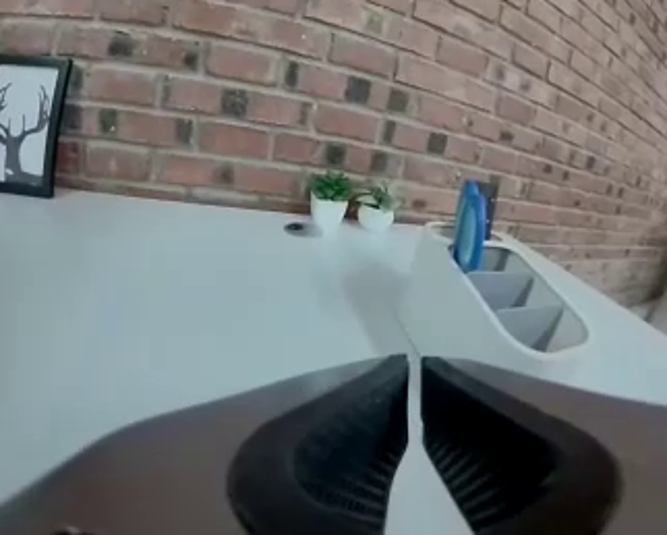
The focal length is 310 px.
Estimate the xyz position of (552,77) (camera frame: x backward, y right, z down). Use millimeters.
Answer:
(-519, 495, -434)

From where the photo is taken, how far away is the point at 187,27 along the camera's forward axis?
38.5 centimetres

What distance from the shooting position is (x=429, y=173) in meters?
0.584

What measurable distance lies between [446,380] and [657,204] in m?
1.577

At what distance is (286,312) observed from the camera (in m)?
0.322

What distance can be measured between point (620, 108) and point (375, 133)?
80.7 centimetres

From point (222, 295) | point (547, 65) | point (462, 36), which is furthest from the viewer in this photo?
point (547, 65)

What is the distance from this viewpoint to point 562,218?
0.746 m

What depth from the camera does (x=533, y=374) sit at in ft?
0.560

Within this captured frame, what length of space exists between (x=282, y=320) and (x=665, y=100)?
1.426 m

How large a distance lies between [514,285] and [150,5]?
609 millimetres

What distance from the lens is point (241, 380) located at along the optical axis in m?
0.242

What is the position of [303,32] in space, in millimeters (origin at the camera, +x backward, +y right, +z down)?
(-416, -66, -364)

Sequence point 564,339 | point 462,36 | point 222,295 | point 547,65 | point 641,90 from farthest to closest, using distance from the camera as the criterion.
point 641,90 → point 547,65 → point 462,36 → point 222,295 → point 564,339

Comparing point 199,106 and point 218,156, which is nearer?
point 199,106

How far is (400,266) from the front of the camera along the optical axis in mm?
434

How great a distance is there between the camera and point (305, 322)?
312mm

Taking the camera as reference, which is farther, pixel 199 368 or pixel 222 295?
pixel 222 295

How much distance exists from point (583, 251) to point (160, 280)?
3.756 ft

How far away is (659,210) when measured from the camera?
906 millimetres

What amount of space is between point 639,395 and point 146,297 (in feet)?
1.667

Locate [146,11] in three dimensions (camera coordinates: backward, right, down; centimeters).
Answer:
(-36.0, -30.8, -35.6)

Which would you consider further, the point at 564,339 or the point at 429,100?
the point at 429,100
